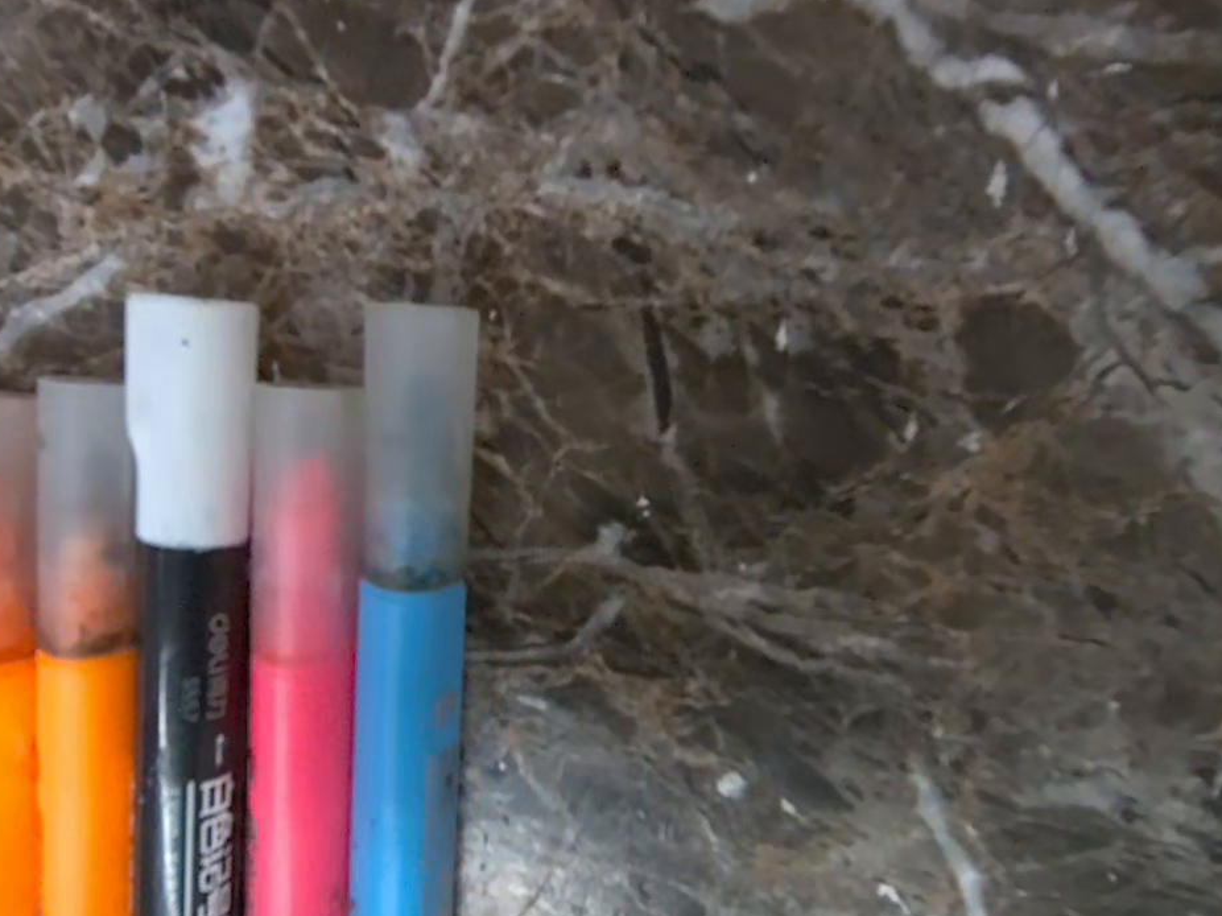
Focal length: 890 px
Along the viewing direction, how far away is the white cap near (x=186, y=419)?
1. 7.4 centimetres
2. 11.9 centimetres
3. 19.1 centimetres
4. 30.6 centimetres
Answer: 2. 11.9 centimetres
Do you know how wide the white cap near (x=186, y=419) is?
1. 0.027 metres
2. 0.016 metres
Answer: 2. 0.016 metres
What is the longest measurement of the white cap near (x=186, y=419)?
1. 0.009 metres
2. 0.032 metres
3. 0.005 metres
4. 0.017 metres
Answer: 2. 0.032 metres
